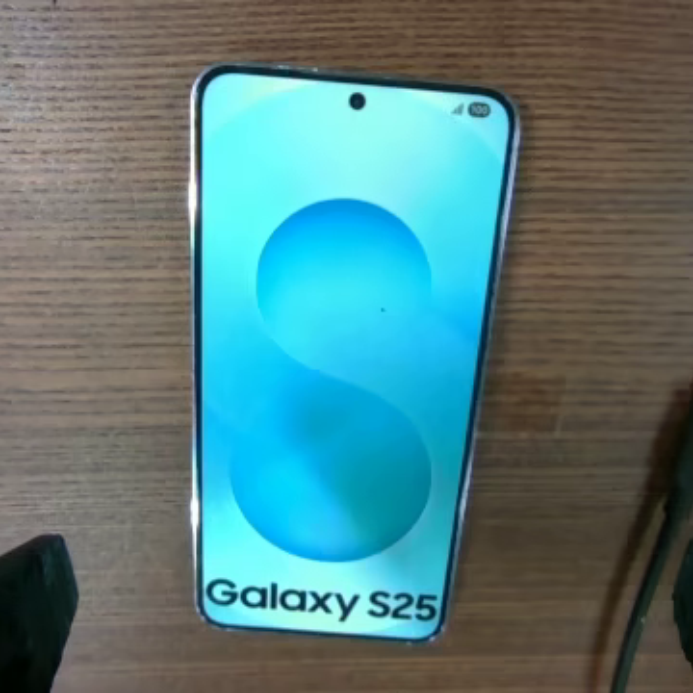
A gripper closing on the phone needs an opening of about 7.0 cm.
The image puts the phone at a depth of 13.9 cm.
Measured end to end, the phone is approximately 14.5 cm.
